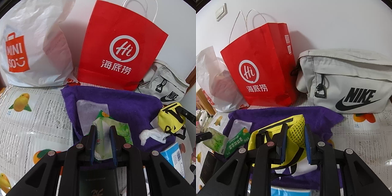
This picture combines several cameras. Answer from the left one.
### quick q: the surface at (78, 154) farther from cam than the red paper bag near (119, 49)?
nope

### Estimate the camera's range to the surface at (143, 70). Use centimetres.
It's about 27.4 centimetres away.

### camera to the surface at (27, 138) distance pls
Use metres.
Estimated at 0.150 metres.

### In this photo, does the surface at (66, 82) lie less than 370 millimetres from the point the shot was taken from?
yep

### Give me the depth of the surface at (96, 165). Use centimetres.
13.5 centimetres.

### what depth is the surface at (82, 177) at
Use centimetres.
The surface at (82, 177) sits about 9.6 centimetres away.

